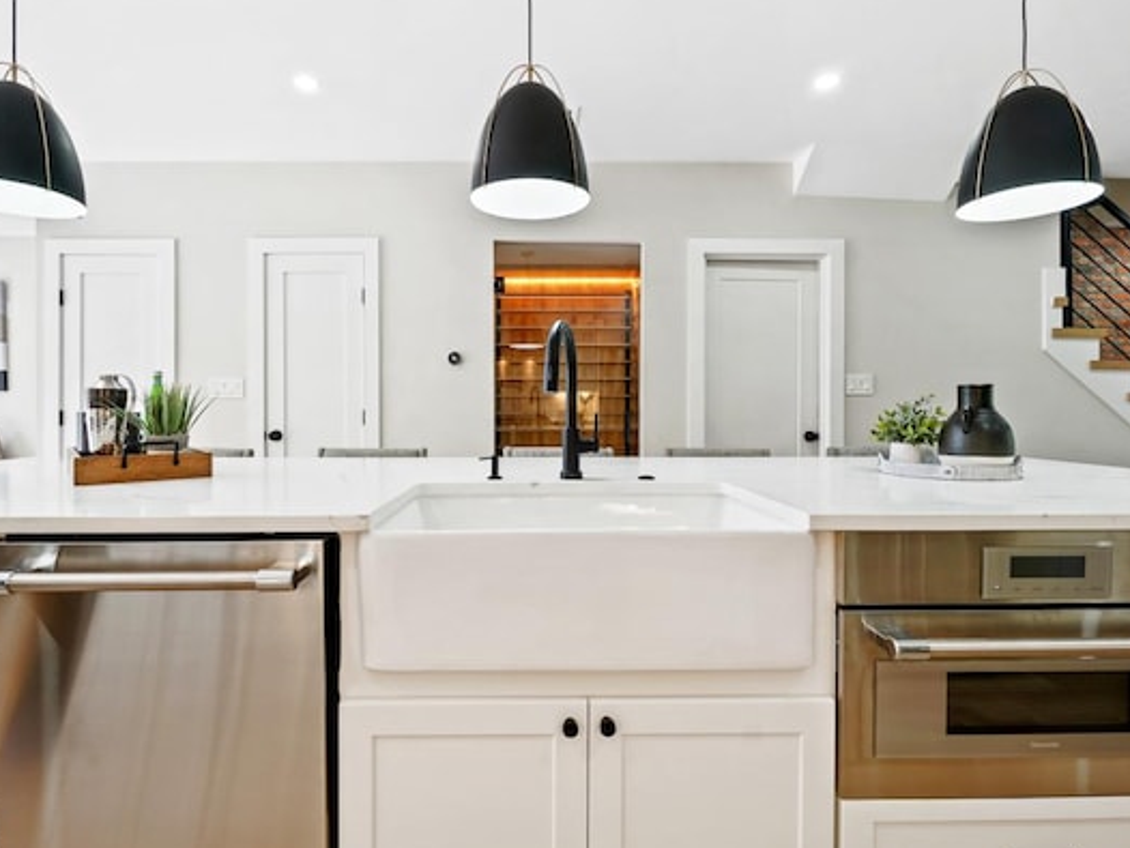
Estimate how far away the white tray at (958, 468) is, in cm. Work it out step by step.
Endpoints: (878, 468), (1023, 469)
Physical size ~ 32.9 cm
Apparent size = sqrt((1023 - 878)**2 + (469 - 468)**2) = 145 px
Focal length ~ 620 px
Distance from the camera = focal length * physical size / apparent size = 620 * 32.9 / 145 = 140.7 cm
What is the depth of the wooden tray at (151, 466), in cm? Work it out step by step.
Endpoints: (72, 471), (212, 463)
Physical size ~ 32.0 cm
Apparent size = sqrt((212 - 72)**2 + (471 - 463)**2) = 140 px
Distance from the camera = focal length * physical size / apparent size = 620 * 32.0 / 140 = 141.7 cm
